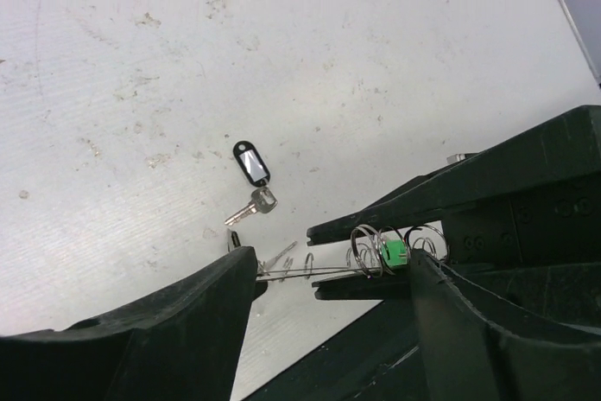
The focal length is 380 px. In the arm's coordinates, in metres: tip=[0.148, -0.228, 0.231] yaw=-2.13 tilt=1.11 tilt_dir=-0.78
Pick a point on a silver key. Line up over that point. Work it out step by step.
Silver key: pixel (262, 203)
Spot straight below the gripper: (246, 268)
Error right in the picture ≈ 0.012 m
Error up in the picture ≈ 0.063 m
Picture right, in the arm's axes = (cos(yaw), sin(yaw)) = (cos(-2.13), sin(-2.13)) = (-0.531, -0.848)
Picture up, in the arm's axes = (-sin(yaw), cos(yaw)) = (0.848, -0.531)
Move = error right × picture right + error up × picture up = 0.012 × (-0.531, -0.848) + 0.063 × (0.848, -0.531) = (0.047, -0.044) m
Target = tip + move = (0.148, -0.228) + (0.047, -0.044) = (0.195, -0.272) m
Distance to move = √(0.047² + (-0.044)²) = 0.064 m
Already lined up (within 0.02 m)? 0.064 ≥ 0.02, so no
